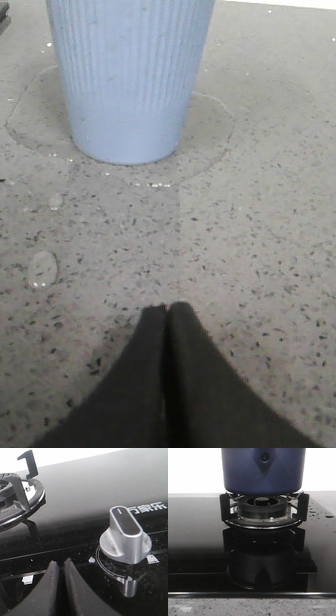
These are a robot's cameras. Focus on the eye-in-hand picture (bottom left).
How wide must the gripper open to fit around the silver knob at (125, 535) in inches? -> Approx. 1.6 inches
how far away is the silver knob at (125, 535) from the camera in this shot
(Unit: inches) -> Approx. 5.3 inches
